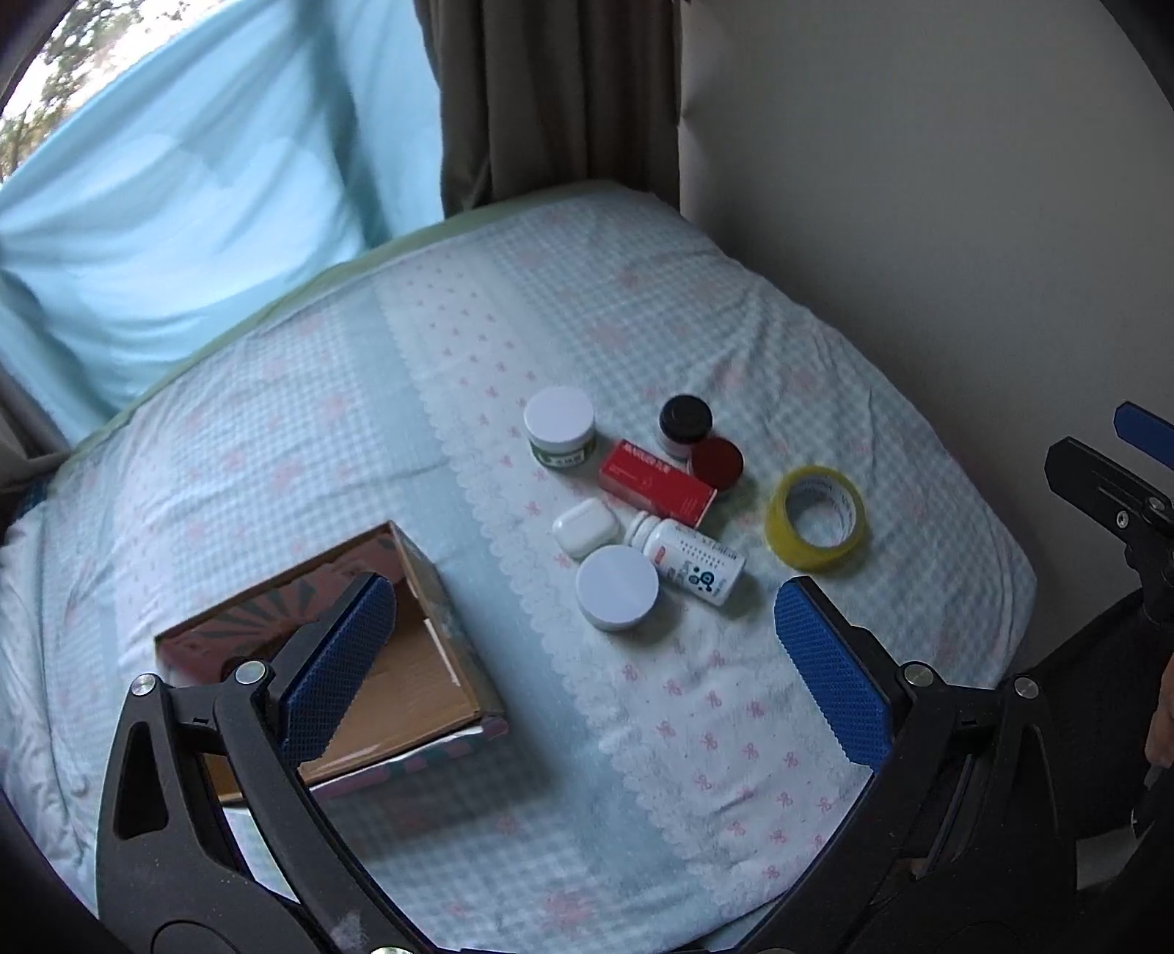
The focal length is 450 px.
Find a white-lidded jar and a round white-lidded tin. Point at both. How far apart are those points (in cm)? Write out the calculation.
White-lidded jar: at (560, 415), depth ≈ 43.3 cm
Round white-lidded tin: at (617, 584), depth ≈ 35.9 cm
Offset across the image ≈ 15.1 cm
Depth offset = 43.3 - 35.9 = 7.4 cm
Total distance = √(offset across the image² + depth offset²) = √(15.1² + 7.4²) = 16.8 cm
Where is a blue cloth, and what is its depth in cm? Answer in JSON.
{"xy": [266, 147], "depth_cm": 57.0}
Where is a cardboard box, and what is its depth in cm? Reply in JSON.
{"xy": [425, 704], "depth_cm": 33.6}
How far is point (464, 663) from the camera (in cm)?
29.6
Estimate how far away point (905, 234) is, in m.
0.484
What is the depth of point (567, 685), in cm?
34.9
